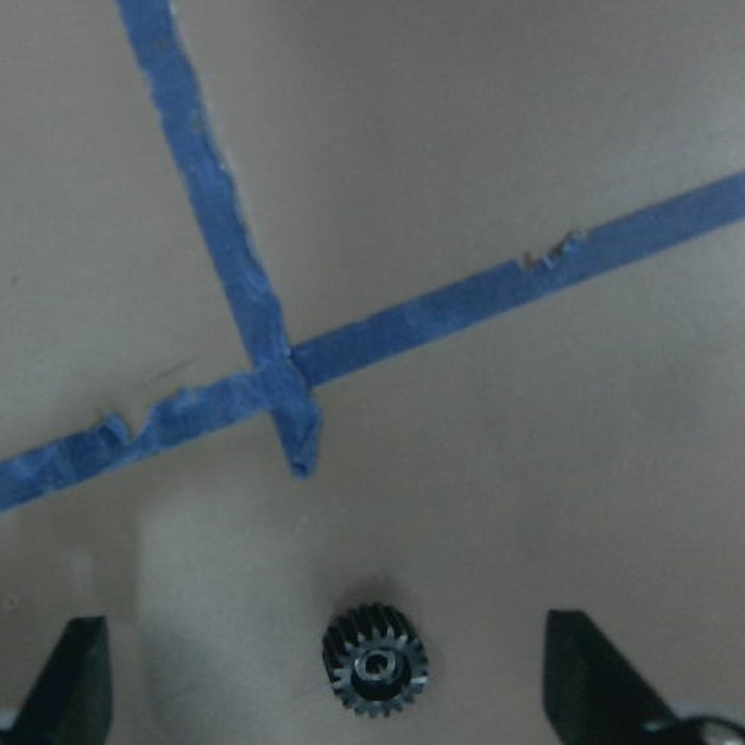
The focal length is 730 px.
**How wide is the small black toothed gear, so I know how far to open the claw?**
roughly 0.9 inches

